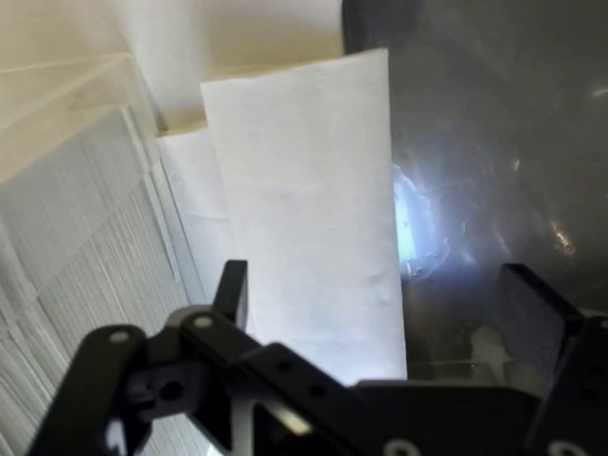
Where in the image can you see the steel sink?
(509,127)

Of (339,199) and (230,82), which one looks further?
(339,199)

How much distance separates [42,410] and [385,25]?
0.323 meters

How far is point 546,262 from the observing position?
17.50 inches

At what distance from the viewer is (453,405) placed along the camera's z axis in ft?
0.301

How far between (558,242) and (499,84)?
0.163 metres

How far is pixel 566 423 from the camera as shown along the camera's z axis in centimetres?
7.7

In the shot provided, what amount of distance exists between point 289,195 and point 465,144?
227mm

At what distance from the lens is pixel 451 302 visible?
0.479 m

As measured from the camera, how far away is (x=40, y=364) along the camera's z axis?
15.7cm

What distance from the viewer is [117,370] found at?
0.094 metres

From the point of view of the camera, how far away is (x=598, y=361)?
0.097 meters

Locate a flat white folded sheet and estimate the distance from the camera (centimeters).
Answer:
[313, 215], 22.3 centimeters

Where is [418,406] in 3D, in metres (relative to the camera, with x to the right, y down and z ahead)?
(0.022, 0.034, 0.090)

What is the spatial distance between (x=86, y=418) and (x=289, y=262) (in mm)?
157

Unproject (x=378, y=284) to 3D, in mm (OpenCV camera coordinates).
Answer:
(38, 29, 243)

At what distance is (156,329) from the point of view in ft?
0.786

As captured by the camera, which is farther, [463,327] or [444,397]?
[463,327]

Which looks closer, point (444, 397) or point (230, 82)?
point (444, 397)
